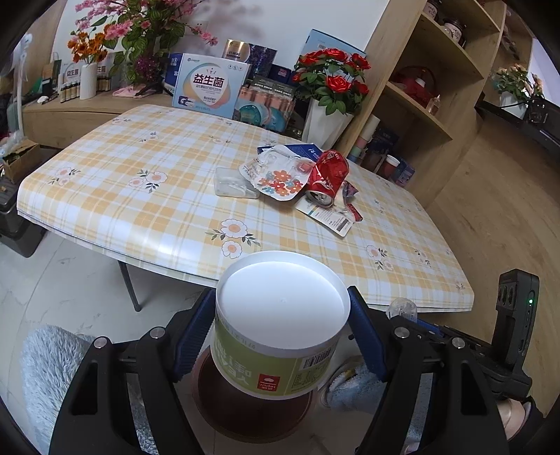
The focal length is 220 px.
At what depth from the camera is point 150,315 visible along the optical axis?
579mm

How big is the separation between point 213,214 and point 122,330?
55.6cm

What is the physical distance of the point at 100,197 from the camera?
241 mm

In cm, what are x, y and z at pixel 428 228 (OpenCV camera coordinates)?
(52.8, -1.5, 62.9)

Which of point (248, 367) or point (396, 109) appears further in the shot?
point (396, 109)

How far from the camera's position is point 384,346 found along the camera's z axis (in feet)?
0.21

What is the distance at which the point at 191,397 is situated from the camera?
17.99 inches

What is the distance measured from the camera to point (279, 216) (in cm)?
36.0

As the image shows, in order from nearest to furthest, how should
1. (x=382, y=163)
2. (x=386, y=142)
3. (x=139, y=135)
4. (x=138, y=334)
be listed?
(x=139, y=135) < (x=138, y=334) < (x=382, y=163) < (x=386, y=142)

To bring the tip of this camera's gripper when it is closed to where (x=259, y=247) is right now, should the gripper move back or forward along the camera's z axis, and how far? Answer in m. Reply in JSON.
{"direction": "forward", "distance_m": 0.163}

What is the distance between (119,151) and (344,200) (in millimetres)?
485

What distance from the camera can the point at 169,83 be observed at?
74.8 centimetres

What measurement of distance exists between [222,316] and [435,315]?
3.130 ft

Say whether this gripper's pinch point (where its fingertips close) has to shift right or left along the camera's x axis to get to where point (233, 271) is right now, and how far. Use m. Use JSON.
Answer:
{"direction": "left", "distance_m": 0.025}

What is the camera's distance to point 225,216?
0.32 m

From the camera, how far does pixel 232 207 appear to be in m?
0.33

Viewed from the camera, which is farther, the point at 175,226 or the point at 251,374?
the point at 175,226

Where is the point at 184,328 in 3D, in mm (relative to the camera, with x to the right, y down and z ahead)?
(-38, 39, 75)

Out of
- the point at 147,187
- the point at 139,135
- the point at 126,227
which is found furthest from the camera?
the point at 139,135

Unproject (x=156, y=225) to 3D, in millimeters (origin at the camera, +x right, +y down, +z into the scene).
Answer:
(-162, -9, 254)

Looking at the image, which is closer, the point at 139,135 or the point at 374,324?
the point at 374,324

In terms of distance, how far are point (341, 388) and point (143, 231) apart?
62.9cm

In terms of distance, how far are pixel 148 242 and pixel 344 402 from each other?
2.079 feet

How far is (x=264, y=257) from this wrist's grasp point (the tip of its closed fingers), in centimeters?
2.1

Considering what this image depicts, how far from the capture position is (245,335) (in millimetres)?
85

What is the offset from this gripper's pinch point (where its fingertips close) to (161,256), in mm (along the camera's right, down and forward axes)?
(-147, -5, 111)

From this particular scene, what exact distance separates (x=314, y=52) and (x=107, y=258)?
108.9 cm
